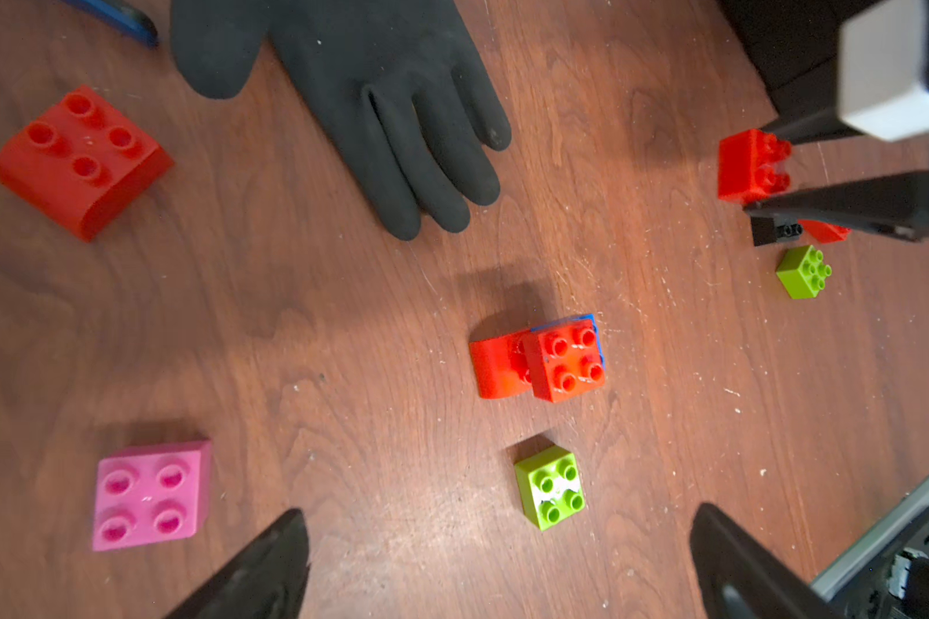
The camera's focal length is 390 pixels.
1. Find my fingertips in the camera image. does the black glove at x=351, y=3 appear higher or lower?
Higher
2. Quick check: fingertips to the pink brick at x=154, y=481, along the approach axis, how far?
4.4 centimetres
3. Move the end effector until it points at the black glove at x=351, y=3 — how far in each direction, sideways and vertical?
7.6 centimetres left; 12.2 centimetres up
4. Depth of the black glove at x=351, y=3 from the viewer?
19.4 centimetres
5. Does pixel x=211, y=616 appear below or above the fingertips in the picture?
Below
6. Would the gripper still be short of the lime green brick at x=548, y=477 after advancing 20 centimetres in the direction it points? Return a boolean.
False
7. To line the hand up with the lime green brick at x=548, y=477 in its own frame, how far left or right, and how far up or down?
2.5 centimetres right; 9.8 centimetres down
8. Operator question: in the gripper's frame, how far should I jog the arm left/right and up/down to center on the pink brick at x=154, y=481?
13.8 centimetres left; 4.3 centimetres down
